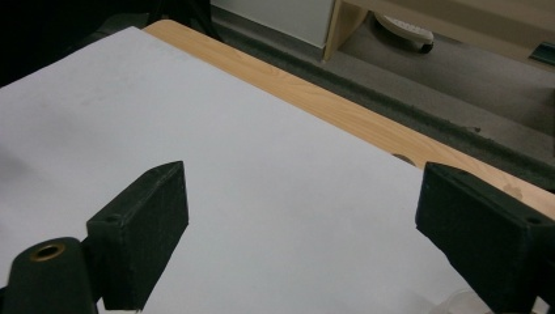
**Question:** How far is the spot at pixel (406, 279) from where the picture was taken?
**Answer:** Maybe 29 centimeters.

**Question:** Depth to the spot at pixel (170, 92), please.
**Answer:** Close to 43 centimeters.

**Question:** Can you tell me which is farther away, the sheet at pixel (295, 165) or the spot at pixel (139, 63)?
**Answer:** The spot at pixel (139, 63), it's more distant.

